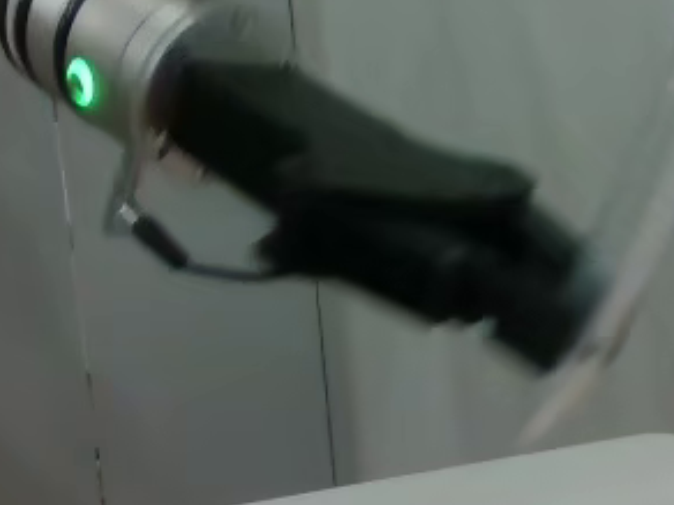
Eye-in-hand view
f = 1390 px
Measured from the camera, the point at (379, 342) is 2.04 m away.
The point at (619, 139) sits 1.32 m from the camera.
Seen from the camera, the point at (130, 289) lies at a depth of 2.28 m.
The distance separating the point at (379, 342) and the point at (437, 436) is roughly 0.22 m.
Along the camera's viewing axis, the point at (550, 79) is 1.44 m out.
